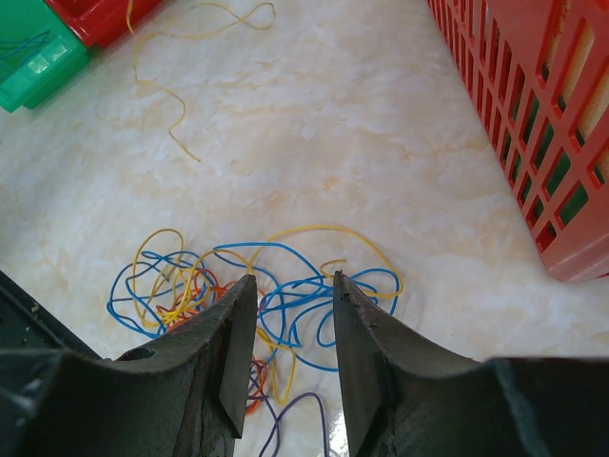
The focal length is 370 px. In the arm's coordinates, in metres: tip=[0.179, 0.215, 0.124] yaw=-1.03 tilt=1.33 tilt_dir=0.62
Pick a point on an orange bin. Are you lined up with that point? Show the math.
Orange bin: at (531, 59)
Going straight down, the gripper lands at: (352, 332)
Error right in the image: about 0.102 m
Error up in the image: about 0.076 m
Image right, in the arm's axes = (cos(yaw), sin(yaw)) = (cos(-1.03), sin(-1.03)) = (0.515, -0.857)
Image up, in the arm's axes = (-sin(yaw), cos(yaw)) = (0.857, 0.515)
Move = error right * image right + error up * image up = 0.102 * (0.515, -0.857) + 0.076 * (0.857, 0.515) = (0.118, -0.048) m
Goal = tip + move = (0.179, 0.215) + (0.118, -0.048) = (0.297, 0.167) m
Length of the move = sqrt(0.118^2 + (-0.048)^2) = 0.127 m
Lined up (within 0.02 m)? 0.127 >= 0.02, so no
